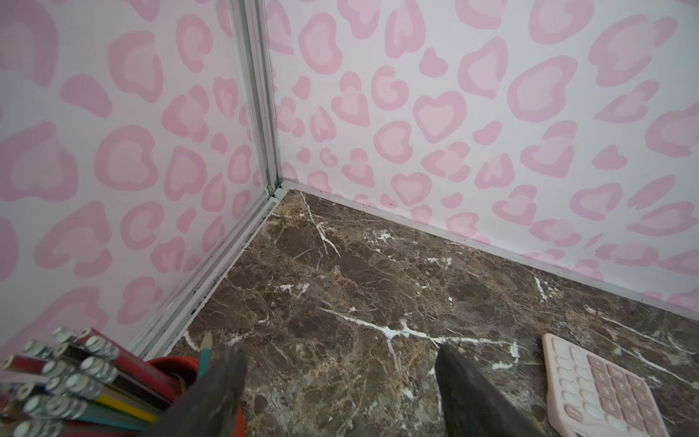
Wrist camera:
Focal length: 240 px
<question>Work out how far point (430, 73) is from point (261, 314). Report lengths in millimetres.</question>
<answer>About 393 mm</answer>
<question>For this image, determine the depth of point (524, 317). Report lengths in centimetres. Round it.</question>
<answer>About 37 cm</answer>
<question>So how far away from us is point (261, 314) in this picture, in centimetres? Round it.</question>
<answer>About 34 cm</answer>
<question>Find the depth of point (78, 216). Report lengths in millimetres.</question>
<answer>About 249 mm</answer>
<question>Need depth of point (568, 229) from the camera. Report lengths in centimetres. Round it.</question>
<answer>About 41 cm</answer>
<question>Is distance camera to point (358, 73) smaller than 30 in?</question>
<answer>Yes</answer>
